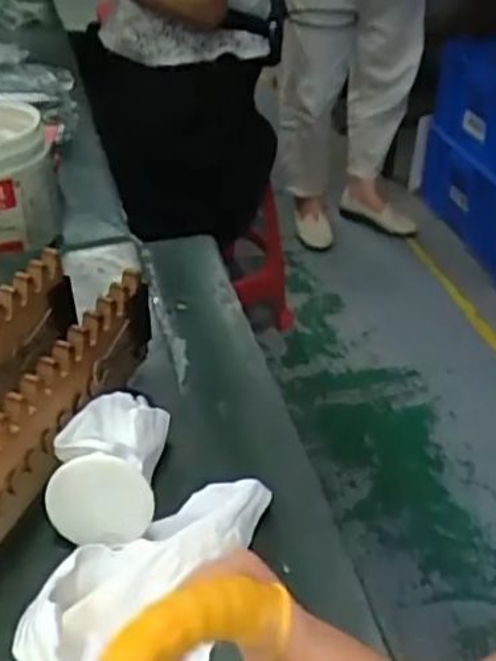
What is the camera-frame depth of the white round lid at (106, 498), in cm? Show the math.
Edge pixels: (44, 498), (154, 498)
True size across the line of sight: about 5.5 cm
Size in pixels = 154 - 44 = 110 px
Focal length: about 780 px
Distance from the camera = focal length * true size / size in pixels = 780 * 5.5 / 110 = 39.0 cm
